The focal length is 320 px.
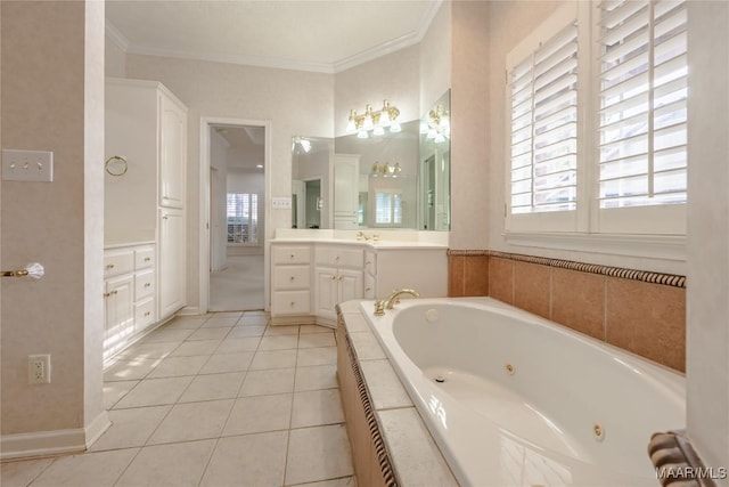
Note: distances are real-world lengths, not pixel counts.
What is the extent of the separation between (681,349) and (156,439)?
2.02 metres

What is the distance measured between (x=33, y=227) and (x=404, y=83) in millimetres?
2848

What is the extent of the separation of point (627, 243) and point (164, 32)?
390 cm

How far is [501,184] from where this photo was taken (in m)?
2.08

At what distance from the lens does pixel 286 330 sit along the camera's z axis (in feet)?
9.43

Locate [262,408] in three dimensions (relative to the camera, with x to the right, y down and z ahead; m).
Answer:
(-0.52, 0.85, 1.62)

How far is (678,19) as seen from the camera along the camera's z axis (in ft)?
3.19

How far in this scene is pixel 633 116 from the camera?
113 cm

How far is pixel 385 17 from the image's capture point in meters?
2.69

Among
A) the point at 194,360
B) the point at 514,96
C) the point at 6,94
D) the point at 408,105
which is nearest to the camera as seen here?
the point at 6,94

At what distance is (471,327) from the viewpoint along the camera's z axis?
175 centimetres

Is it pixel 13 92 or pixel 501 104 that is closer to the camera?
pixel 13 92

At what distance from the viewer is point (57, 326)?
1.28 metres

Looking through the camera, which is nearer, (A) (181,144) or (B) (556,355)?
(B) (556,355)

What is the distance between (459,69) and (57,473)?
2928mm

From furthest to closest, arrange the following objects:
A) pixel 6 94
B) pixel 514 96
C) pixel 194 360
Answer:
pixel 194 360 > pixel 514 96 > pixel 6 94

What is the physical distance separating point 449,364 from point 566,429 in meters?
0.61

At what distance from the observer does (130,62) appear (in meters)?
3.16

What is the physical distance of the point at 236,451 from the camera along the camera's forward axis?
1312 mm

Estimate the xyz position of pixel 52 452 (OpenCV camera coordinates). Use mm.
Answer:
(-1258, 842, 1277)

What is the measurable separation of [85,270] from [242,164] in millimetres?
6714

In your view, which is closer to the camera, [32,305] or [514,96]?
[32,305]

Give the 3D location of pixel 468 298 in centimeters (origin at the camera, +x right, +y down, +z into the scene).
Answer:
(66, 35, 201)
